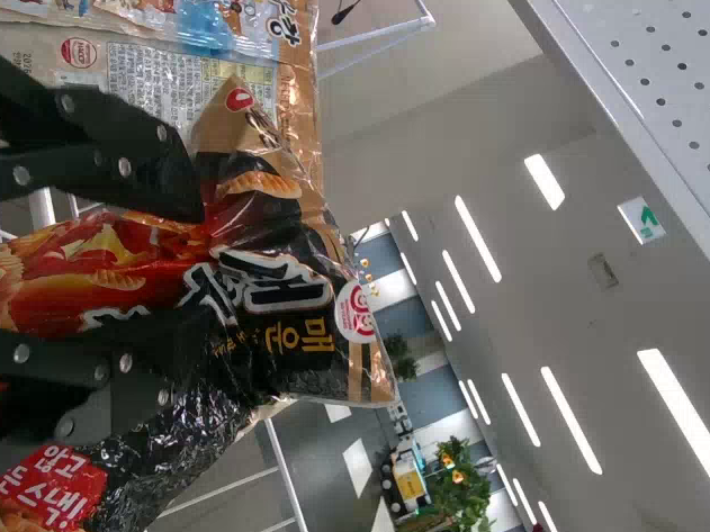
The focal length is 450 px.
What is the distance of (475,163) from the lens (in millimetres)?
1942

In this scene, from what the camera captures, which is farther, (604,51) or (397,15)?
(397,15)

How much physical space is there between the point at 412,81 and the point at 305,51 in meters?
1.284

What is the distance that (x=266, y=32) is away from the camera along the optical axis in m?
0.254

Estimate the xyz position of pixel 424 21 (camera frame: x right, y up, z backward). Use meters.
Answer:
(0.199, 0.697, -1.247)

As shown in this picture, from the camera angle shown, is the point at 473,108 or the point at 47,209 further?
the point at 473,108

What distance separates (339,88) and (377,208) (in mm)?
630

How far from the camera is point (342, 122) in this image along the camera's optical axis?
1437 mm

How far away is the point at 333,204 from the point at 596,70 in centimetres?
155.9

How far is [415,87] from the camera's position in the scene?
1.434 meters

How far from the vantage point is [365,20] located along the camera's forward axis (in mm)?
1544

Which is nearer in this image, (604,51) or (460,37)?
(604,51)

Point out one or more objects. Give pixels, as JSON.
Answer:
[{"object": "black-and-red snack bag", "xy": [287, 292]}]

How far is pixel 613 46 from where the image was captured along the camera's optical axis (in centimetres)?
26.9

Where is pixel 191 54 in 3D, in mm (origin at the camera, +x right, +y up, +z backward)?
(-89, 116, -240)

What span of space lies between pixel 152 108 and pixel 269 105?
64 mm

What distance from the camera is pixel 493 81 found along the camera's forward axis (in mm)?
1445

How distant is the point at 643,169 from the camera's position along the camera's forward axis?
0.243m
